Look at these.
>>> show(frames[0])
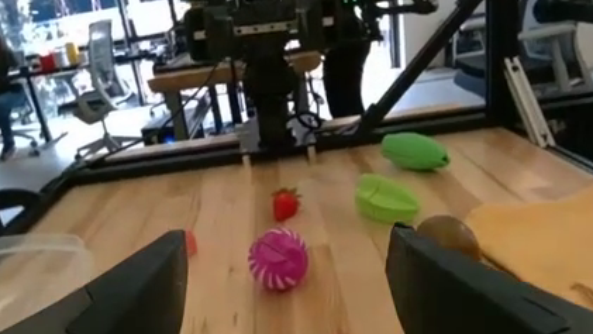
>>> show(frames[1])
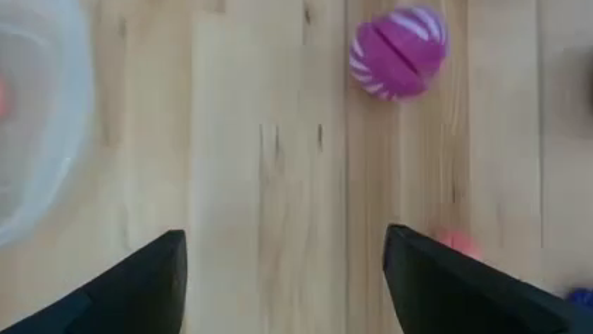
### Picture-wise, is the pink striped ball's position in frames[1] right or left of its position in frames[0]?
Right

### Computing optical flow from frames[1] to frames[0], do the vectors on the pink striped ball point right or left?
Left

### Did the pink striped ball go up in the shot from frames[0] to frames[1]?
Yes

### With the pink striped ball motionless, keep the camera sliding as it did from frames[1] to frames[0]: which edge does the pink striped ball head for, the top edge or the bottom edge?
The bottom edge

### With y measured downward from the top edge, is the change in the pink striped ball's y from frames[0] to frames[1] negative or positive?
Negative

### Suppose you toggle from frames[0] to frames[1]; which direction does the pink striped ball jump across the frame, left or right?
Right

